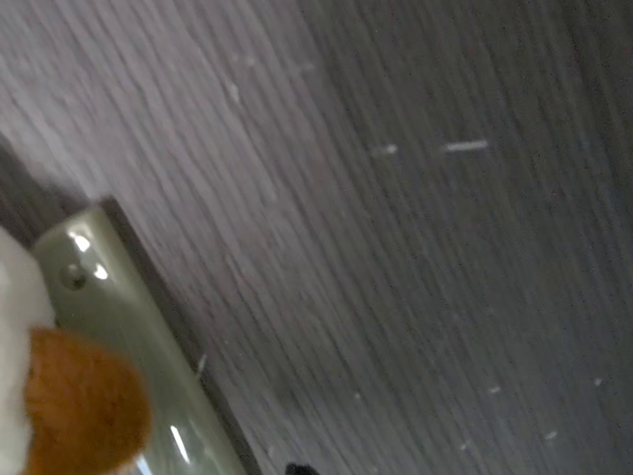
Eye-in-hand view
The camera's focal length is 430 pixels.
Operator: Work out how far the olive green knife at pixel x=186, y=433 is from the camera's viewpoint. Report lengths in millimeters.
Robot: 106
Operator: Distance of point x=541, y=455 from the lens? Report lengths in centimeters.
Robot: 13.6
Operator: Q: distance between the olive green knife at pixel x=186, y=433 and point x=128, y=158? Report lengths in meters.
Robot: 0.067
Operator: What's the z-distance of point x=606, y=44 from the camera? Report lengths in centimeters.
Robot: 11.1
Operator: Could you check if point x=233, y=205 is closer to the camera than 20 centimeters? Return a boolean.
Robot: true
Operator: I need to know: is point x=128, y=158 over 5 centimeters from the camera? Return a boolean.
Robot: true
